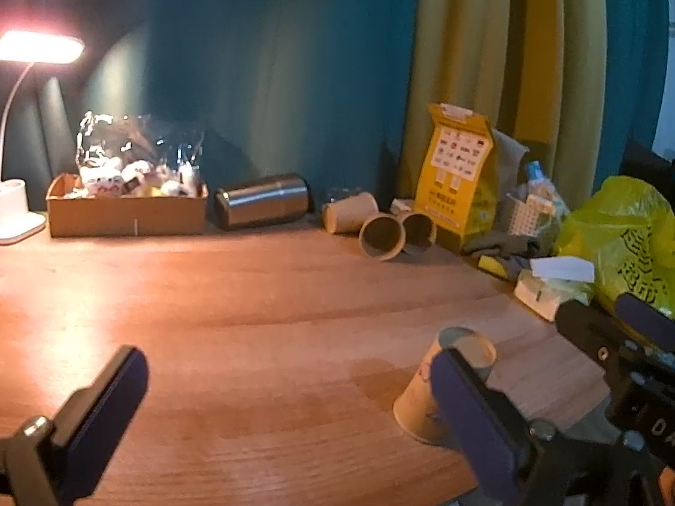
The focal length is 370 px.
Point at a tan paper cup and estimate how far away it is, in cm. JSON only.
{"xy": [342, 217], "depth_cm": 63.2}
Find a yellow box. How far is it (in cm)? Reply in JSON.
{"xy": [456, 193], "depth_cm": 61.3}
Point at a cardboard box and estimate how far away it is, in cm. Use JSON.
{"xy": [73, 217], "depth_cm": 48.8}
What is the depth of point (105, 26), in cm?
45.5
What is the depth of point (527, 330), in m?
0.423
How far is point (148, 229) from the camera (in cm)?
54.5
